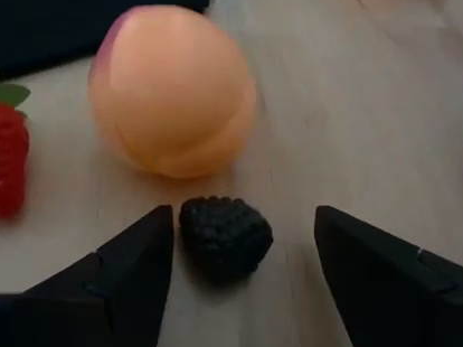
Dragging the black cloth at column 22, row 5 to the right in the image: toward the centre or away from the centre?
toward the centre

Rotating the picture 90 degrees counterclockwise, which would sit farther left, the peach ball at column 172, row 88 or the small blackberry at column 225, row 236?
the peach ball

